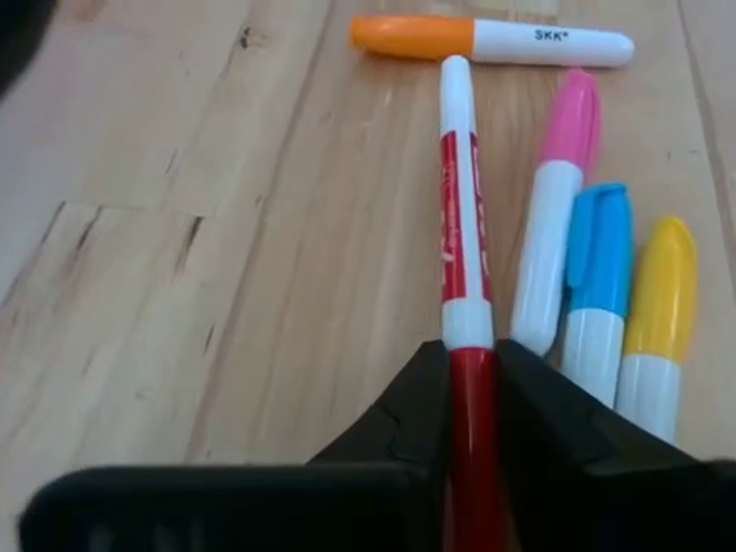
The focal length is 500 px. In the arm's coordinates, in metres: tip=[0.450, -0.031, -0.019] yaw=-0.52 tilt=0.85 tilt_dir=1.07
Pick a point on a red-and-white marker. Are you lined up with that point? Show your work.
Red-and-white marker: at (457, 215)
Spot straight below the gripper: (473, 367)
Gap right in the picture: about -0.004 m
Gap up in the picture: about 0.021 m
Picture right, in the arm's axes = (cos(yaw), sin(yaw)) = (cos(-0.52), sin(-0.52)) = (0.868, -0.497)
Picture up, in the arm's axes = (-sin(yaw), cos(yaw)) = (0.497, 0.868)
Move = gap right * picture right + gap up * picture up = -0.004 * (0.868, -0.497) + 0.021 * (0.497, 0.868) = (0.007, 0.020) m
Goal = tip + move = (0.450, -0.031) + (0.007, 0.020) = (0.457, -0.011) m
Distance to move = sqrt(0.007^2 + 0.020^2) = 0.021 m
Lined up (within 0.02 m)? 0.021 >= 0.02, so no
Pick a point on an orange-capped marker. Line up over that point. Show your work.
Orange-capped marker: at (488, 37)
Spot straight below the gripper: (473, 367)
Gap right in the picture: about 0.006 m
Gap up in the picture: about 0.076 m
Picture right, in the arm's axes = (cos(yaw), sin(yaw)) = (cos(-0.52), sin(-0.52)) = (0.868, -0.497)
Picture up, in the arm's axes = (-sin(yaw), cos(yaw)) = (0.497, 0.868)
Move = gap right * picture right + gap up * picture up = 0.006 * (0.868, -0.497) + 0.076 * (0.497, 0.868) = (0.043, 0.063) m
Goal = tip + move = (0.450, -0.031) + (0.043, 0.063) = (0.493, 0.032) m
Distance to move = sqrt(0.043^2 + 0.063^2) = 0.076 m
Lined up before the move (within 0.02 m)? 0.076 >= 0.02, so no
